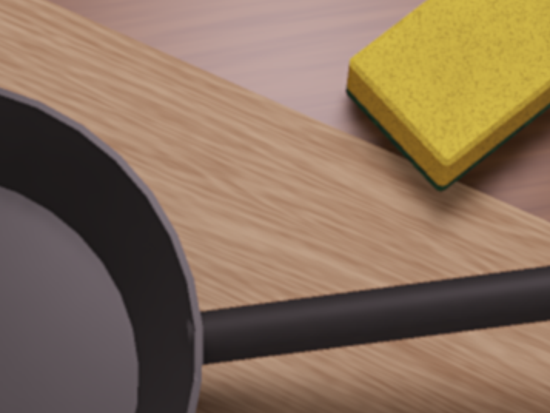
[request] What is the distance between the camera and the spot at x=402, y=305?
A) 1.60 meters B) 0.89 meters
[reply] B
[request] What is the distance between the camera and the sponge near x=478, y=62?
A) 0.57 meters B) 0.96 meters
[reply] B
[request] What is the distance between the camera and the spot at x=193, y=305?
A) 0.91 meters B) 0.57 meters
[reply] A
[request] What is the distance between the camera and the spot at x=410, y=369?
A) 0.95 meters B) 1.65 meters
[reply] A
